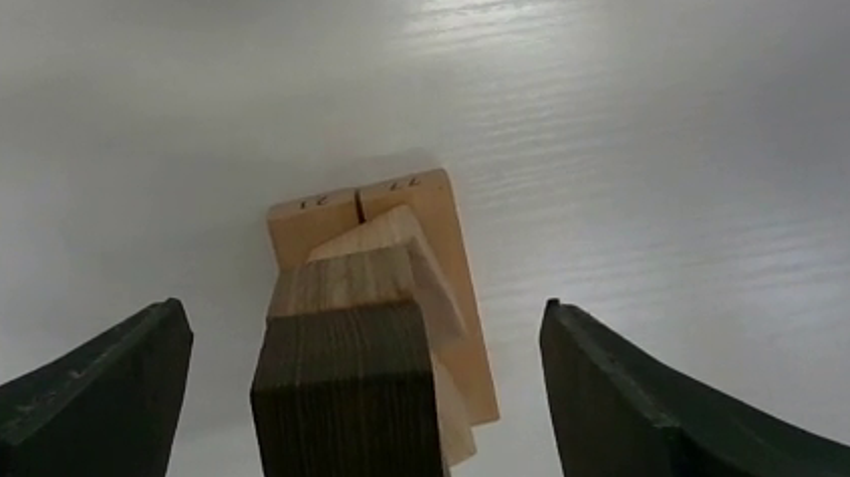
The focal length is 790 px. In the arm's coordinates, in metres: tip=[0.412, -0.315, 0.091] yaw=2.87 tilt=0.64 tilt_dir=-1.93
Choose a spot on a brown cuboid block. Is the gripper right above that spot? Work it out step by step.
Brown cuboid block: at (341, 395)
Where the gripper would land: (360, 318)
Gap right in the image ≈ -0.004 m
Gap up in the image ≈ -0.004 m
Image right, in the arm's axes = (cos(yaw), sin(yaw)) = (cos(2.87), sin(2.87)) = (-0.963, 0.268)
Image up, in the arm's axes = (-sin(yaw), cos(yaw)) = (-0.268, -0.963)
Move = gap right · image right + gap up · image up = -0.004 · (-0.963, 0.268) + (-0.004) · (-0.268, -0.963) = (0.005, 0.003) m
Goal = tip + move = (0.412, -0.315) + (0.005, 0.003) = (0.417, -0.312) m
Length of the move = √(0.005² + 0.003²) = 0.006 m
Lined up (within 0.02 m)? 0.006 < 0.02, so yes
